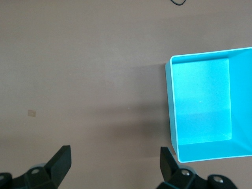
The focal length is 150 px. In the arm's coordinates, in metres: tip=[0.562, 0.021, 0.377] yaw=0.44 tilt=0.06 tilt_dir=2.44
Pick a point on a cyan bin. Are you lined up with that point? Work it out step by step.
Cyan bin: pixel (172, 102)
Going straight down, the gripper lands at: (125, 105)
Offset right in the image: about 0.143 m
Offset up in the image: about 0.018 m
Image right, in the arm's axes = (cos(yaw), sin(yaw)) = (cos(0.44), sin(0.44)) = (0.905, 0.426)
Image up, in the arm's axes = (-sin(yaw), cos(yaw)) = (-0.426, 0.905)
Move = offset right * image right + offset up * image up = 0.143 * (0.905, 0.426) + 0.018 * (-0.426, 0.905) = (0.122, 0.077) m
New position = tip + move = (0.562, 0.021) + (0.122, 0.077) = (0.684, 0.098) m
Distance to move = sqrt(0.122^2 + 0.077^2) = 0.144 m
Lined up (within 0.02 m)? 0.144 >= 0.02, so no
